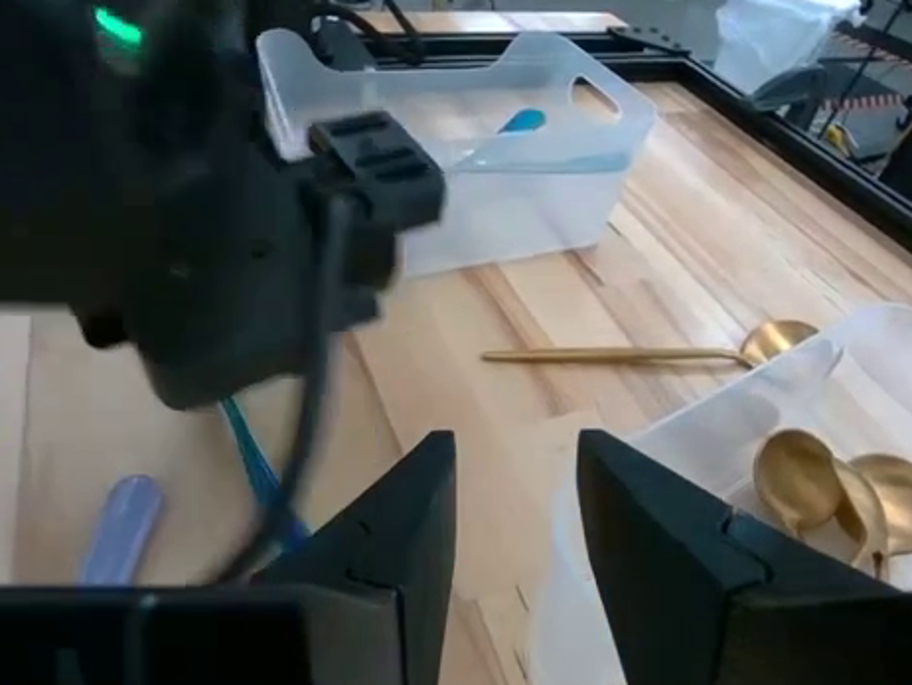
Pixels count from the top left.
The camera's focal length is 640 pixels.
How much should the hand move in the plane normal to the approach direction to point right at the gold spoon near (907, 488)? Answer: 6in to the right, 3in down
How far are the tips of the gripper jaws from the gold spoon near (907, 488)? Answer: 9in
